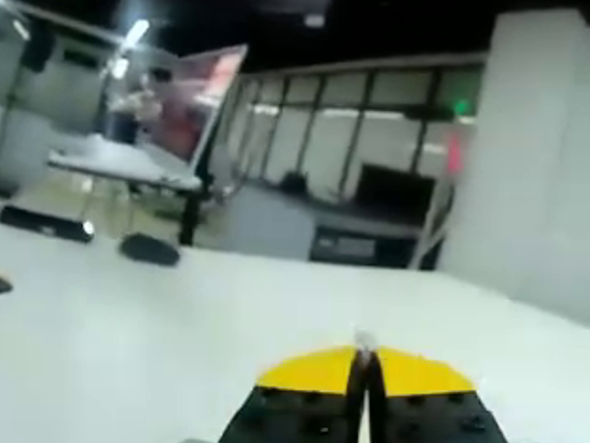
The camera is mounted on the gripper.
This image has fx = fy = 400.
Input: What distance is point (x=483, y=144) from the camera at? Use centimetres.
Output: Around 275.6 cm.
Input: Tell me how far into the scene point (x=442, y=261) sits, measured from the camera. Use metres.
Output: Around 2.901 m.
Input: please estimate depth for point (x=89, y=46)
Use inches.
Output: Around 165.1 in.
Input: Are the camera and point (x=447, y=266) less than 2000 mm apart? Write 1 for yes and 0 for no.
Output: 0
